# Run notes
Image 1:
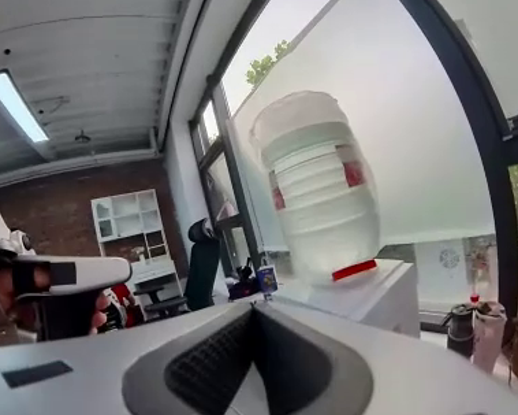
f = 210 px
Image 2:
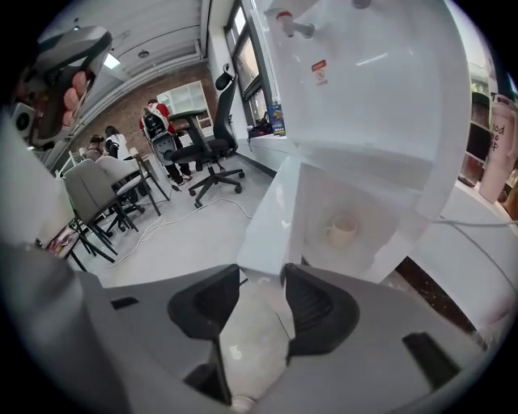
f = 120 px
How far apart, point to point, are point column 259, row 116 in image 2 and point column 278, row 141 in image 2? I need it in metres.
Around 1.31 meters

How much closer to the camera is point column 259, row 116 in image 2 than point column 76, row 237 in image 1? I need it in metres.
0.86 meters

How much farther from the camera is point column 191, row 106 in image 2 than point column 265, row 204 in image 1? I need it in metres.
0.34 meters

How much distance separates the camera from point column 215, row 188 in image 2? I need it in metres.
Around 1.28 meters

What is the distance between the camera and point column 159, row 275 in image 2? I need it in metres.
Around 0.52 meters

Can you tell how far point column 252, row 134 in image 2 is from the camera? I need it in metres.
Around 1.36 meters

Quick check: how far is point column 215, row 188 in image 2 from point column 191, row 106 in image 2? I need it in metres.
Around 2.32 meters

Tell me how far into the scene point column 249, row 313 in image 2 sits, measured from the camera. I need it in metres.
Around 0.33 meters

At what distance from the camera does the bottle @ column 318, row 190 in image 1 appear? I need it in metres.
Around 0.43 meters

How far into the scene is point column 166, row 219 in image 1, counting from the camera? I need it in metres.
Around 3.21 meters

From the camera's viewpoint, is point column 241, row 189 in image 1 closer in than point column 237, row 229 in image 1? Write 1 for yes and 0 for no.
1

